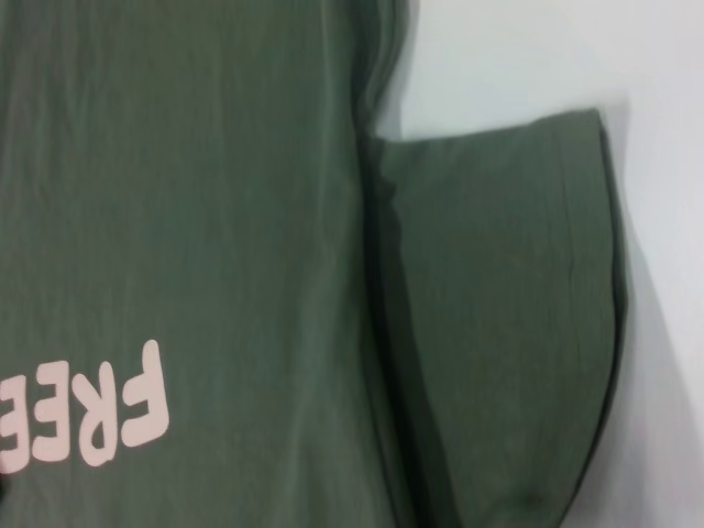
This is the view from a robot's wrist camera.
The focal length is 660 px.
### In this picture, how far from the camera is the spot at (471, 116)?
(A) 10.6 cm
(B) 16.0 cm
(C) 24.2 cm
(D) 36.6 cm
(C) 24.2 cm

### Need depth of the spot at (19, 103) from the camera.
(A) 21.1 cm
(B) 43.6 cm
(B) 43.6 cm

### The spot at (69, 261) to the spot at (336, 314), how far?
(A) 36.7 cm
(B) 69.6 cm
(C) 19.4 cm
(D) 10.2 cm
(C) 19.4 cm

